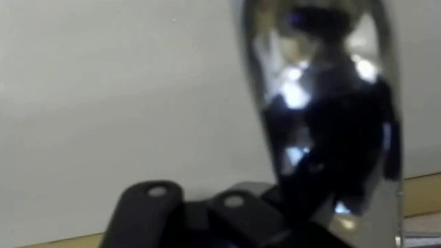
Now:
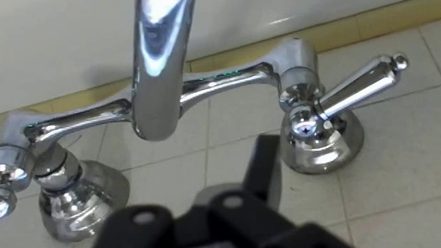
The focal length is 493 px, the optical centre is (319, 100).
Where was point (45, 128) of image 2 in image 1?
out of view
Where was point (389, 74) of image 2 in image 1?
out of view
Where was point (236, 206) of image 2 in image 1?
on the gripper
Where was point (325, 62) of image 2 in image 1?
out of view
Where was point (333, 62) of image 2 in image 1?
out of view
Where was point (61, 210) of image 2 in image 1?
out of view
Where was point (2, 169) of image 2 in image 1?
out of view
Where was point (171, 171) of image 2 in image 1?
out of view
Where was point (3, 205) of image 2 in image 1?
out of view
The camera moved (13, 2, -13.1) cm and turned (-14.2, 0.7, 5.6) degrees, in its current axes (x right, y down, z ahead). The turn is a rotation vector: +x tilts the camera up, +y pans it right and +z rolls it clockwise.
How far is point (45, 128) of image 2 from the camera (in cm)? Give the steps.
In image 1: out of view, so can't triangulate
Depth by eye ≈ 33.5 cm
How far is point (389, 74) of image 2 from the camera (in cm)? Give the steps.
In image 1: out of view, so can't triangulate
Depth by eye ≈ 28.3 cm
